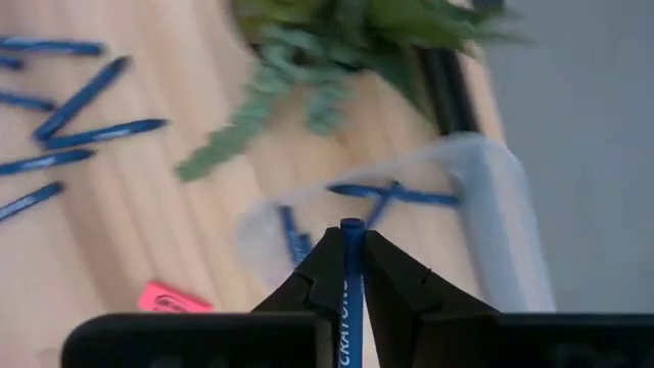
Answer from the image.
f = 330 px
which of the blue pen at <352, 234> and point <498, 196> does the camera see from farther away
point <498, 196>
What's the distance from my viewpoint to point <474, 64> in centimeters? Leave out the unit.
22.5
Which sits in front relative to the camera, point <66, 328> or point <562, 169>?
point <66, 328>
